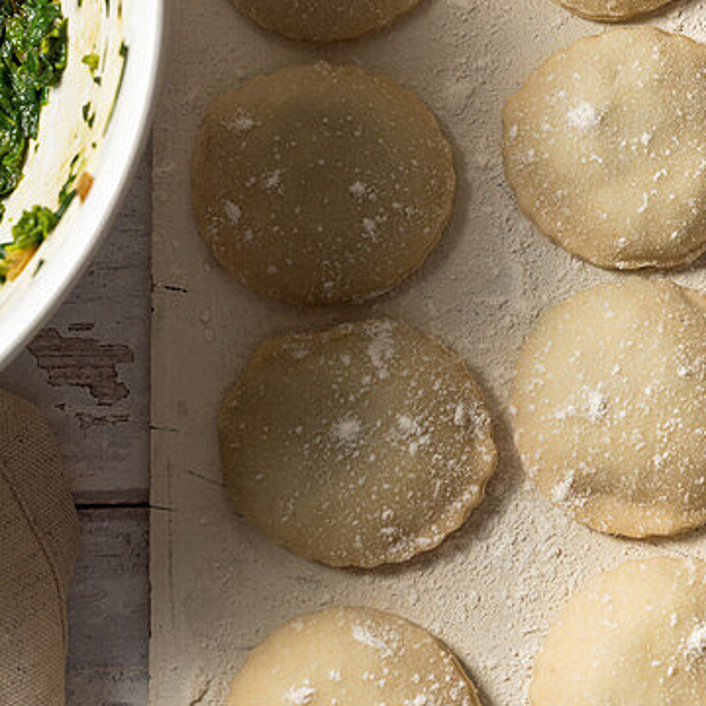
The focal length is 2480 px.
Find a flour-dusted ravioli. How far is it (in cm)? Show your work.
Position in the image: (320, 183)
Edges: (191, 179), (453, 189)
Size in the image = √((453 - 191)² + (189 - 179)²) = 262 px
Physical size ≈ 6.5 cm
Depth = focal length × physical size / size in the image = 2480 × 6.5 / 262 = 61.5 cm
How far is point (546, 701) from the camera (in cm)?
61.3
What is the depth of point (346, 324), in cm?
62.7
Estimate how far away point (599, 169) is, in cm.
62.1
